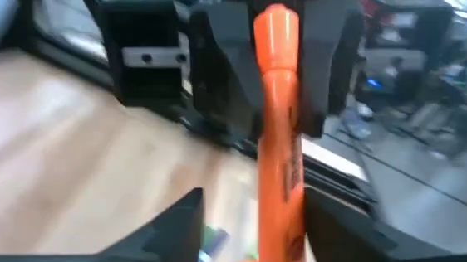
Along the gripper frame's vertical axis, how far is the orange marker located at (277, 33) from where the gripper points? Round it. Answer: 0.06m up
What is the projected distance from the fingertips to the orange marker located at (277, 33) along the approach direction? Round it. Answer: 0.02m
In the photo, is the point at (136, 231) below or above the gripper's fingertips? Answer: below
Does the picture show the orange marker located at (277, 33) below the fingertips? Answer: no
